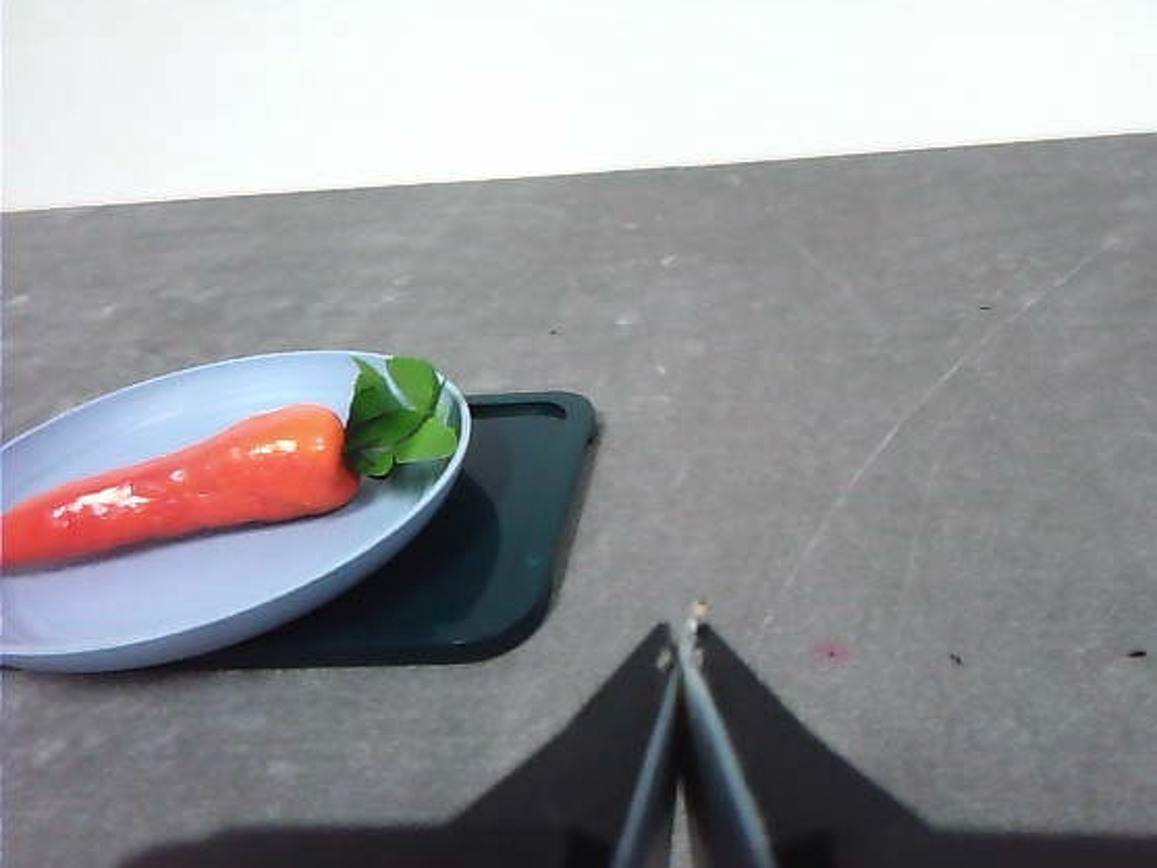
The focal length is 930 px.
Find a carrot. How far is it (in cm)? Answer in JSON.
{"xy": [283, 464], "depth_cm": 34.1}
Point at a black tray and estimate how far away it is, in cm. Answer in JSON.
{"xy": [468, 588], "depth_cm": 32.4}
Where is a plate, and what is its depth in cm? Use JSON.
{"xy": [146, 605], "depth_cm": 32.6}
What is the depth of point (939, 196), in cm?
62.7
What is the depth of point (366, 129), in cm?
73.7
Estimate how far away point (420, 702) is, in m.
0.29
